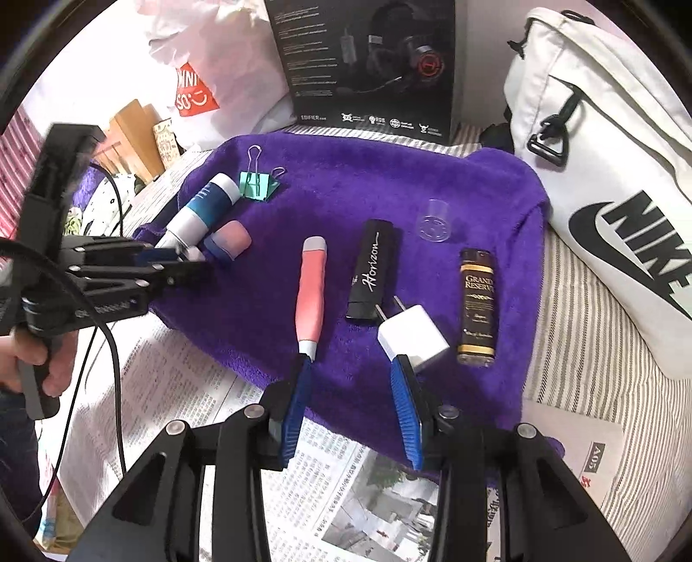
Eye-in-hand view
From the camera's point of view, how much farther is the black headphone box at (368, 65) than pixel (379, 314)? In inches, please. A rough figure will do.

2 inches

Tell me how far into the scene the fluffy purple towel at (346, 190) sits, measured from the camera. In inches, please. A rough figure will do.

9 inches

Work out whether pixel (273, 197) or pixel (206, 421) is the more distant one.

Pixel (273, 197)

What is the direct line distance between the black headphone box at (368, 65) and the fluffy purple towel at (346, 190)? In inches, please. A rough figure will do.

6 inches

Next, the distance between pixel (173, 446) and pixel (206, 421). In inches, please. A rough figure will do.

4 inches

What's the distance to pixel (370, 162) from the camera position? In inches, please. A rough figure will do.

9 inches

